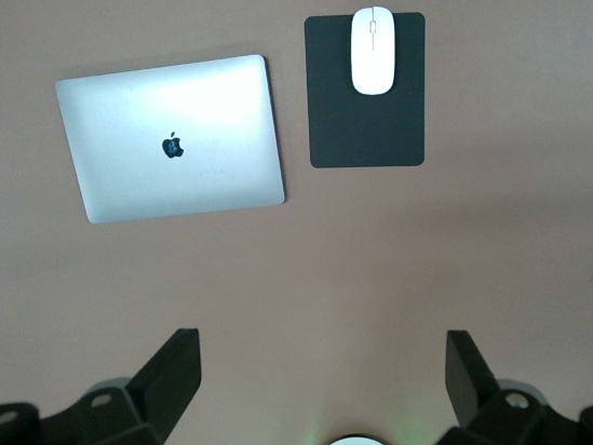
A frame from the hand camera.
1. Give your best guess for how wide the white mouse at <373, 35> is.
5.8 cm
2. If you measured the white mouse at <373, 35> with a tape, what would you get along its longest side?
11.3 cm
